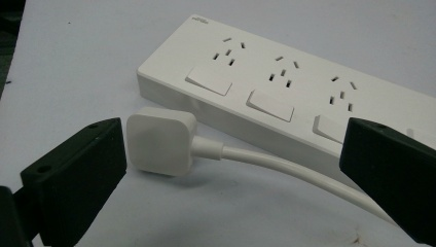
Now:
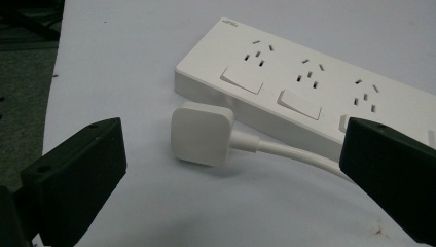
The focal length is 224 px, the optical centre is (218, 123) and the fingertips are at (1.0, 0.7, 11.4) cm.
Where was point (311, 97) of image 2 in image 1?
[283, 97]
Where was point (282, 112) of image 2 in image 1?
[251, 115]
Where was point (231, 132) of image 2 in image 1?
[193, 138]
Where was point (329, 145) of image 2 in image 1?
[302, 149]
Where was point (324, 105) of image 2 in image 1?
[297, 105]
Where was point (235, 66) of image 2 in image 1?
[203, 66]
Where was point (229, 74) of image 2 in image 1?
[195, 75]
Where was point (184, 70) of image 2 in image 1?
[146, 72]
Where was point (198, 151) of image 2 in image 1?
[158, 161]
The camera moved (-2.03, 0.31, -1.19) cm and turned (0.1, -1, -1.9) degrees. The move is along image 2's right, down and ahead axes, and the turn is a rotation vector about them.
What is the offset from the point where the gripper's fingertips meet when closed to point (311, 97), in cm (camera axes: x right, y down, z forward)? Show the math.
Match in image 1: (283, 97)
Lens distortion: small
Corrected for the turn = (283, 97) rotated by (-0.1, 1, 1.9) degrees = (288, 100)
Parallax in x = 288 - 311 = -23 px
Pixels from centre = 288 - 218 = 70 px
Depth = (focal length * move right - pixels from centre * move ahead) / parallax = (224 * (-2.03) - 70 * (-1.19)) / (-23) = (-454.72 - (-83.3)) / (-23) = -371.42 / (-23) = 16.1 cm
Right of the camera = (x - centre x) * depth / focal length = (311 - 218) * 16.1 / 224 = 6.7 cm
Down from the camera = (y - centre y) * depth / focal length = (97 - 123) * 16.1 / 224 = -1.9 cm
From the fingertips = (right, down, depth) - fingertips = (6.7, -1.9, 16.1) - (1.0, 0.7, 11.4) = (5.7, -2.6, 4.7) cm
Would the fingertips close on that exact spot? no
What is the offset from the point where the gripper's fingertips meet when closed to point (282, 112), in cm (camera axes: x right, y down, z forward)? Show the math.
Match in image 1: (251, 115)
Lens distortion: small
Corrected for the turn = (251, 115) rotated by (-0.1, 1, 1.9) degrees = (255, 117)
Parallax in x = 255 - 282 = -27 px
Pixels from centre = 255 - 218 = 37 px
Depth = (focal length * move right - pixels from centre * move ahead) / parallax = (224 * (-2.03) - 37 * (-1.19)) / (-27) = (-454.72 - (-44.03)) / (-27) = -410.69 / (-27) = 15.2 cm
Right of the camera = (x - centre x) * depth / focal length = (282 - 218) * 15.2 / 224 = 4.3 cm
Down from the camera = (y - centre y) * depth / focal length = (112 - 123) * 15.2 / 224 = -0.7 cm
From the fingertips = (right, down, depth) - fingertips = (4.3, -0.7, 15.2) - (1.0, 0.7, 11.4) = (3.3, -1.4, 3.8) cm
Would the fingertips close on that exact spot? no
